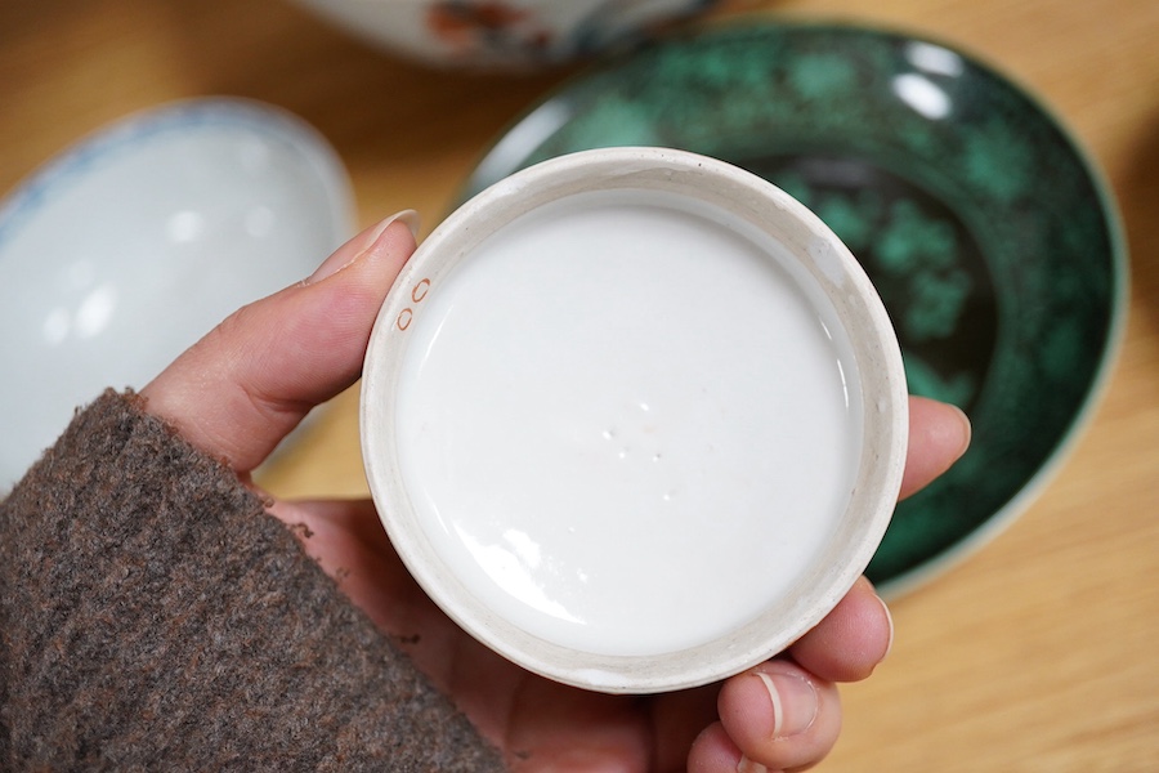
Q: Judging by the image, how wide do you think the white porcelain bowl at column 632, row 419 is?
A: 8.5 centimeters.
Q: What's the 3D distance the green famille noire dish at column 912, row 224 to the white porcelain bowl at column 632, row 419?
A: 9.4 centimeters.
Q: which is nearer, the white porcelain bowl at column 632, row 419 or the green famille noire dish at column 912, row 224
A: The white porcelain bowl.
